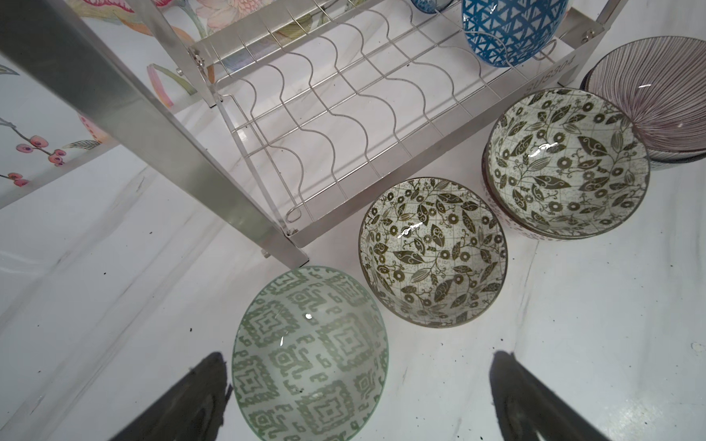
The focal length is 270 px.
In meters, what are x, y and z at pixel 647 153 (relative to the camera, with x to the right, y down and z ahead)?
(0.225, -0.048, 0.199)

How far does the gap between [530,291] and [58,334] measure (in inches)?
19.03

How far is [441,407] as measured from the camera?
22.7 cm

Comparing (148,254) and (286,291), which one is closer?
(286,291)

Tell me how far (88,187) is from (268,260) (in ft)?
0.920

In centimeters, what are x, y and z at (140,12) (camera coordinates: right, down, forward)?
(-21.0, -19.3, 26.7)

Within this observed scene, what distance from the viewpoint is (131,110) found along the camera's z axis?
98 mm

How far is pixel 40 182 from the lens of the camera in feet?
1.335

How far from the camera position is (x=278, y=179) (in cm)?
32.6

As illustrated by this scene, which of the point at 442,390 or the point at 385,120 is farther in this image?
the point at 385,120

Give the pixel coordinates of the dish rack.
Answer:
(245,214)

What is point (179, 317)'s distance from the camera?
0.284 m

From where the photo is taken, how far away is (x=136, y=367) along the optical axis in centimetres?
27.2

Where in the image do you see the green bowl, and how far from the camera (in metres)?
[311,360], 0.244 metres

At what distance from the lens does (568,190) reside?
0.244 m

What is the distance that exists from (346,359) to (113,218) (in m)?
0.330

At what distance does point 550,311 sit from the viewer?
9.46 inches

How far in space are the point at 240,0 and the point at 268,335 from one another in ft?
1.366

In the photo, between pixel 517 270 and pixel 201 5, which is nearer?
pixel 517 270
